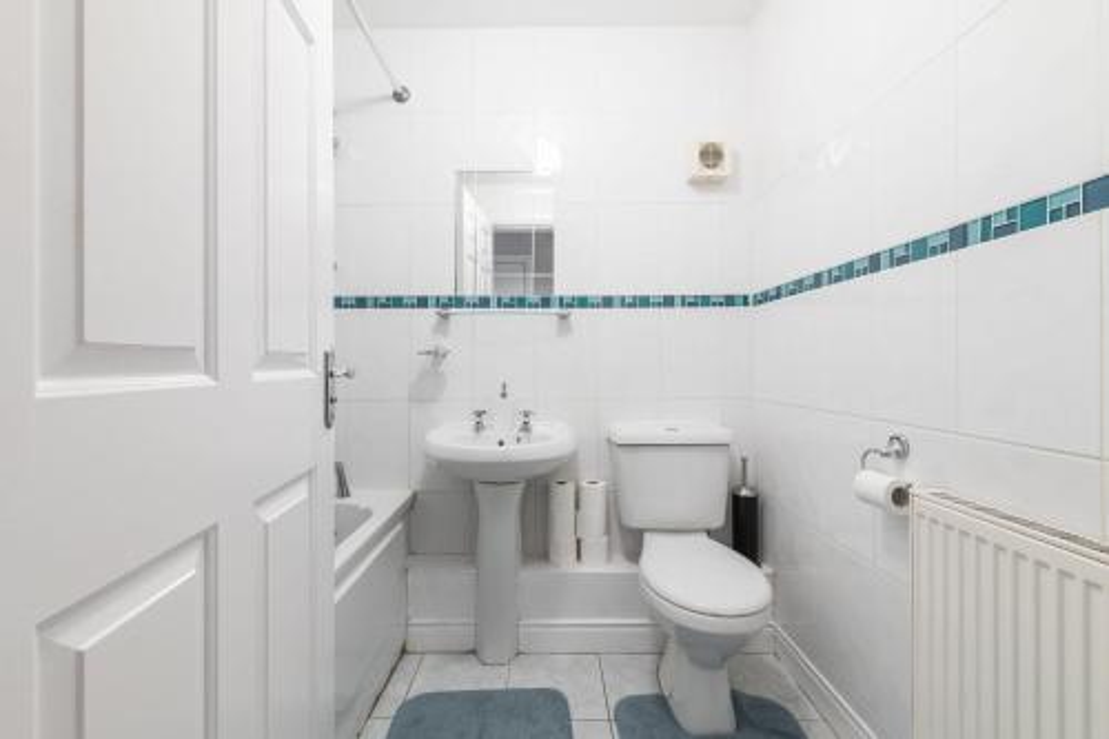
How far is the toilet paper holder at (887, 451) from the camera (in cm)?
121.1
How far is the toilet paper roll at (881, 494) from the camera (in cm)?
113.6
